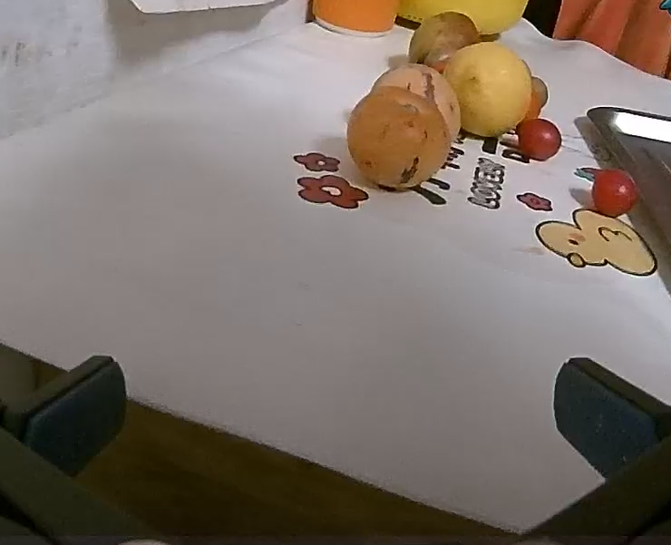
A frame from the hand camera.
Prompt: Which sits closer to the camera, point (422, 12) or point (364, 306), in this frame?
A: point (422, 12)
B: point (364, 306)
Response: B

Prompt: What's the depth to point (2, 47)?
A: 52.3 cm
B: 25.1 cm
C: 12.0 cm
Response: B

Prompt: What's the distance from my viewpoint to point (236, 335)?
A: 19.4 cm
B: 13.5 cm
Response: A

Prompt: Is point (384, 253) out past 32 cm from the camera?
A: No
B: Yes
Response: A

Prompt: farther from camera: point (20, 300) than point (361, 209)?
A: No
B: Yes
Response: A

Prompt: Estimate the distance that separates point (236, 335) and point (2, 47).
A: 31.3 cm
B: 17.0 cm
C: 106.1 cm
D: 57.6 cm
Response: B

